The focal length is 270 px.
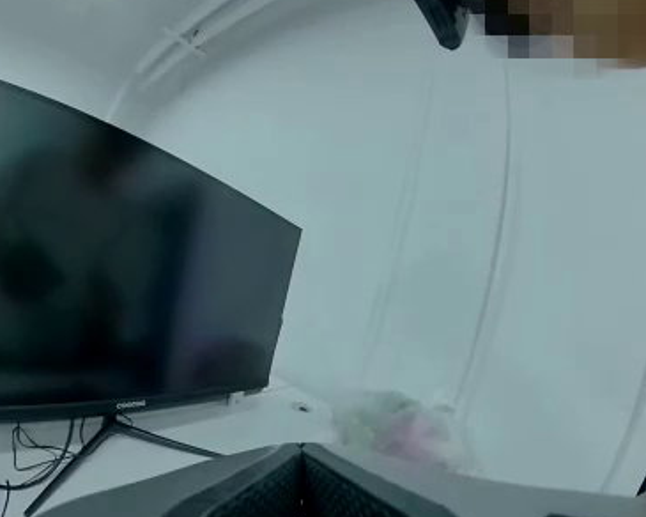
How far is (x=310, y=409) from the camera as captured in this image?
718mm

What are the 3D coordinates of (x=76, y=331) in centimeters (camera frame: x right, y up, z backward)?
(-29.4, -7.5, -23.7)

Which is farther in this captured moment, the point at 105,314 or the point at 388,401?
the point at 388,401

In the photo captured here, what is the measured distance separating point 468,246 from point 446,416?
1.607 feet

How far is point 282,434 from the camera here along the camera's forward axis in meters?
0.528

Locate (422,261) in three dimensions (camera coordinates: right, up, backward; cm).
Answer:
(31.1, -0.2, -82.7)

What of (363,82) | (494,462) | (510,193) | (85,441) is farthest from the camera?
(363,82)

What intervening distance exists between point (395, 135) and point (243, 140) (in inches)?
36.41

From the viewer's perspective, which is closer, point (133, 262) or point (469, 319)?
point (133, 262)

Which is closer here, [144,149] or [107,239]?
[107,239]

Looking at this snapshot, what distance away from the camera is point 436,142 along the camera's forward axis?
912 mm

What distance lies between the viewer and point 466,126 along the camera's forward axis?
2.852 ft

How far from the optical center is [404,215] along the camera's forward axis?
90.1 cm

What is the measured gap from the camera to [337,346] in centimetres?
88.8

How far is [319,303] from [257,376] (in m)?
0.479

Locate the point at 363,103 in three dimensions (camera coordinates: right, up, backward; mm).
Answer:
(180, 679, -1129)

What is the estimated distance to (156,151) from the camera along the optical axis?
313mm

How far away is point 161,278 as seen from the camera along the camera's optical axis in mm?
336

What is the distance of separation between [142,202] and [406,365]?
2.540ft

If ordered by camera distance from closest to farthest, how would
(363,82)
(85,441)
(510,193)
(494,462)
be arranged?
(85,441), (494,462), (510,193), (363,82)

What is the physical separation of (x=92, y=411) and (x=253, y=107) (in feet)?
5.765

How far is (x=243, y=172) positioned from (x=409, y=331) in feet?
3.872

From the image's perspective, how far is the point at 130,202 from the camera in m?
0.292
